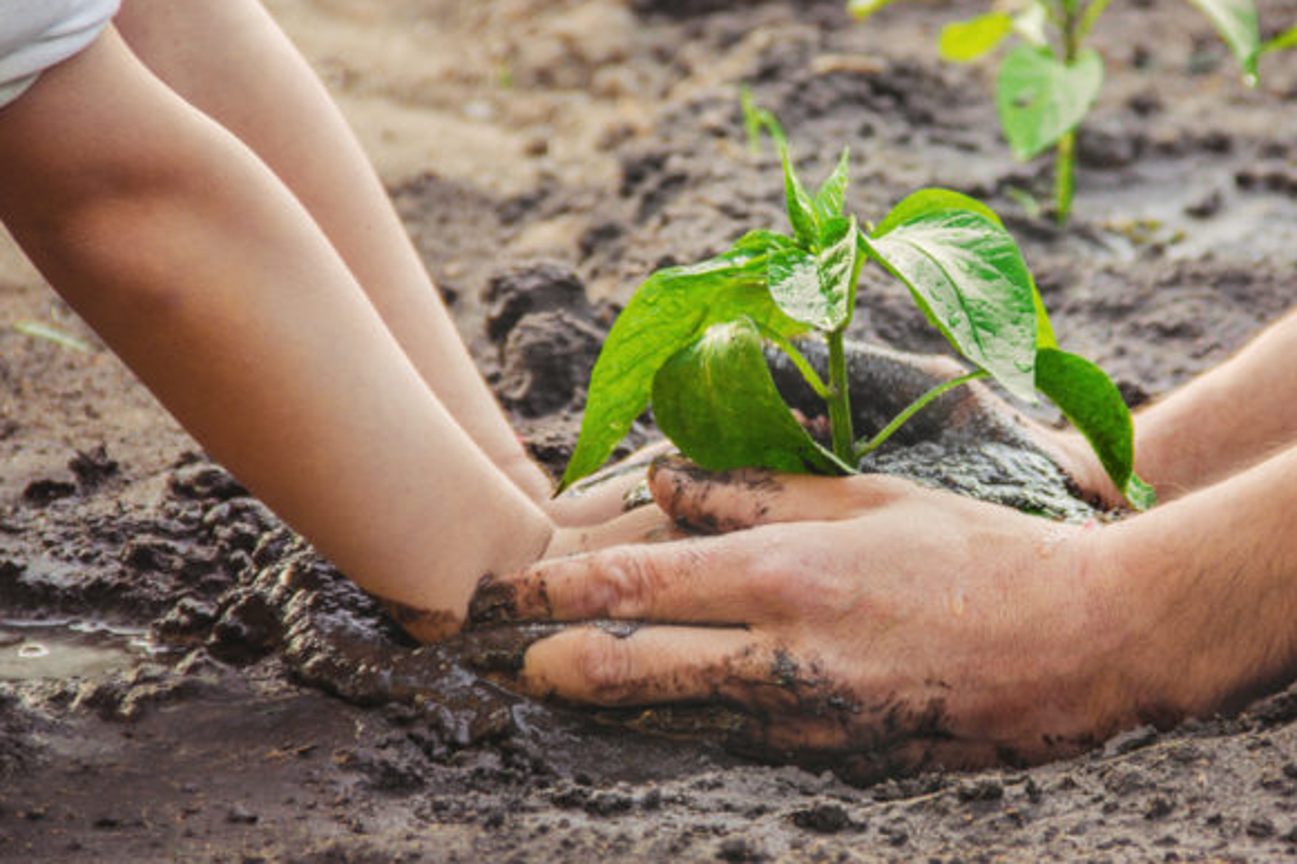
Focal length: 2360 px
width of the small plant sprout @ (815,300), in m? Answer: Around 0.112 meters across.
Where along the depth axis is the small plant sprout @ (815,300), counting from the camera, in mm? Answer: The depth is 559 millimeters.
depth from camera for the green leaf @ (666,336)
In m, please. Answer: Its depth is about 0.590 meters.
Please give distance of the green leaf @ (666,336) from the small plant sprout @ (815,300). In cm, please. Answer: They're about 4.9 centimeters apart.
